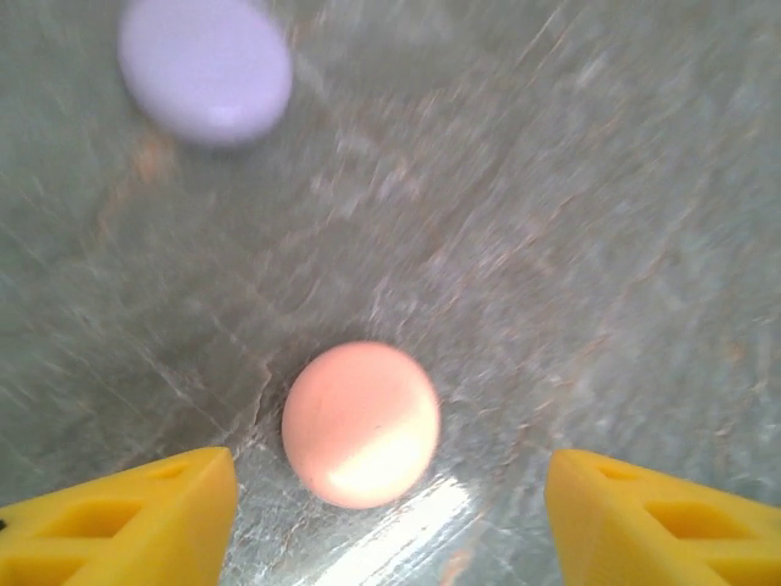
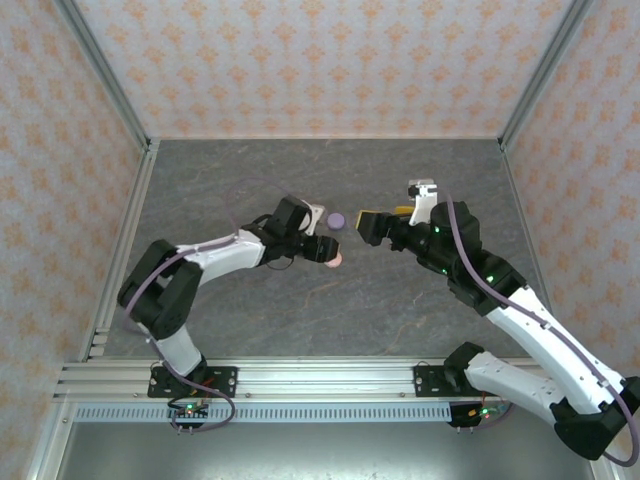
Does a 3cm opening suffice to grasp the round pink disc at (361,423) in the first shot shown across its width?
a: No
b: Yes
a
